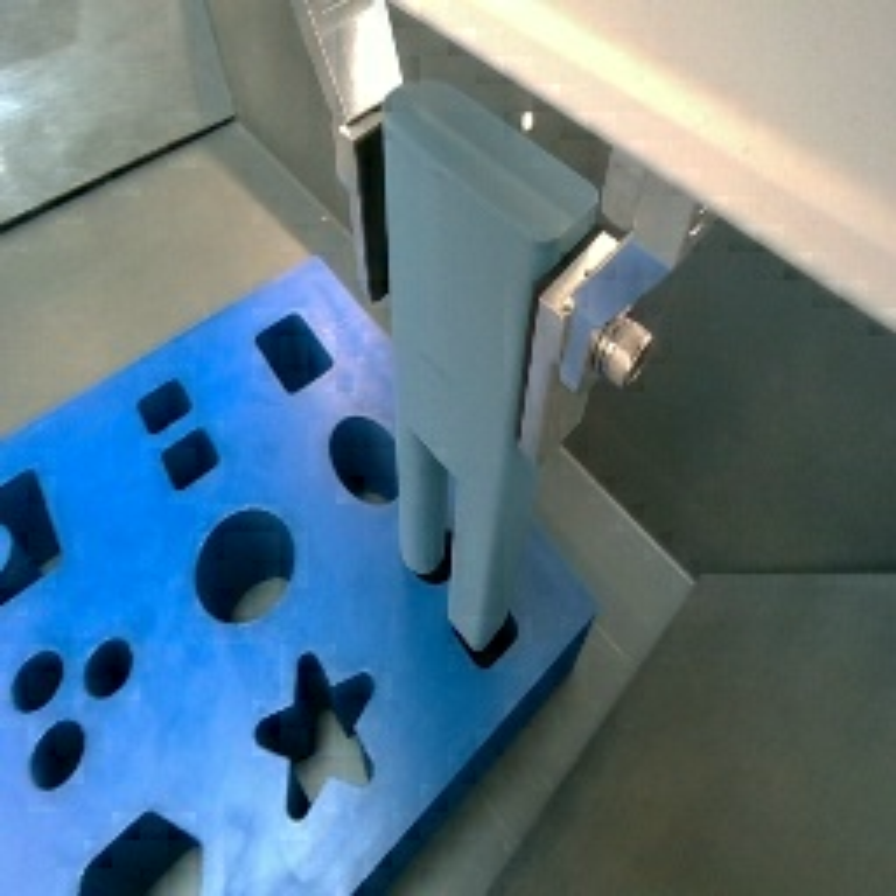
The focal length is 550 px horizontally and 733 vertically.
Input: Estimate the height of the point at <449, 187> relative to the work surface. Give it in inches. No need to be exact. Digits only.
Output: 8
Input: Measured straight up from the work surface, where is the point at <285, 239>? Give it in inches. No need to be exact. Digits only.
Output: 0
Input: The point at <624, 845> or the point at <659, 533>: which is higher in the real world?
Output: point at <624, 845>
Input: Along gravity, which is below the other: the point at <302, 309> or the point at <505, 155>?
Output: point at <302, 309>
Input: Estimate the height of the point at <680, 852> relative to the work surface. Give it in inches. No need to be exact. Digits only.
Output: 2
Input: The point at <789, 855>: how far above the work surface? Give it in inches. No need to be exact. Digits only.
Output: 3
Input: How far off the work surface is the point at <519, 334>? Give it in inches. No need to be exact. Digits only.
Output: 7
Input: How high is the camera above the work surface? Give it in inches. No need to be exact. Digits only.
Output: 10
